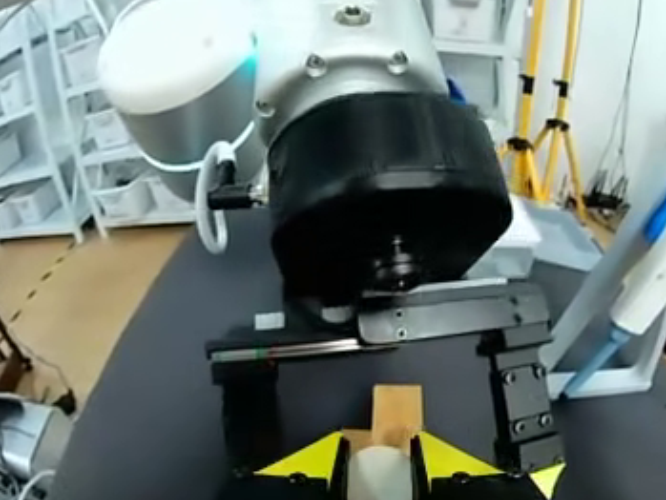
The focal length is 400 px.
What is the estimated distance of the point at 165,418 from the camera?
367 mm

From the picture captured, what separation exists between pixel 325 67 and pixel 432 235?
0.095 meters

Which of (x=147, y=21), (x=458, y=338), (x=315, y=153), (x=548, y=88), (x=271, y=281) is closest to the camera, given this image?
(x=315, y=153)

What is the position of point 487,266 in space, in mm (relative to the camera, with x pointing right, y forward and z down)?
(199, 494, 19)

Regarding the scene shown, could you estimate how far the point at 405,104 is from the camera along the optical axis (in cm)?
9.0

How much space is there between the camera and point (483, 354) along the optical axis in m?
0.155

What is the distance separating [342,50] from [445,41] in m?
1.616

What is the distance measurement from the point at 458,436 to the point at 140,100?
36.3 centimetres

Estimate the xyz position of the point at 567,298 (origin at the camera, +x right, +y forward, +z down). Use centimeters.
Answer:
(30.4, 45.8, 5.8)

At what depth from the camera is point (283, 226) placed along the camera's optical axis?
0.313ft

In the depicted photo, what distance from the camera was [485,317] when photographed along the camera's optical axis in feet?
0.449

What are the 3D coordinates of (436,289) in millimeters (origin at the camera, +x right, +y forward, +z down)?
(38, 145, 14)

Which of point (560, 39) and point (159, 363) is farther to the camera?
point (560, 39)

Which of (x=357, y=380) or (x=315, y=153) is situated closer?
(x=315, y=153)

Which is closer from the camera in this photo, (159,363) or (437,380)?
(437,380)

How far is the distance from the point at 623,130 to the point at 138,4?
2602 millimetres

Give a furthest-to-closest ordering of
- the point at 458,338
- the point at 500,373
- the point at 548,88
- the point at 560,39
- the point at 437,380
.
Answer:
the point at 548,88 → the point at 560,39 → the point at 458,338 → the point at 437,380 → the point at 500,373

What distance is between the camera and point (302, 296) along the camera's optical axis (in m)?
0.144

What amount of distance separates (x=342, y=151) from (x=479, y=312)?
0.275ft

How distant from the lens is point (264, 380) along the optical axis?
14.8 cm

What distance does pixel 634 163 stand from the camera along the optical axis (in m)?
2.070

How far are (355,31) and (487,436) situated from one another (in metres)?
0.337

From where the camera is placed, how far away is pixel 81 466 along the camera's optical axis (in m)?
0.314
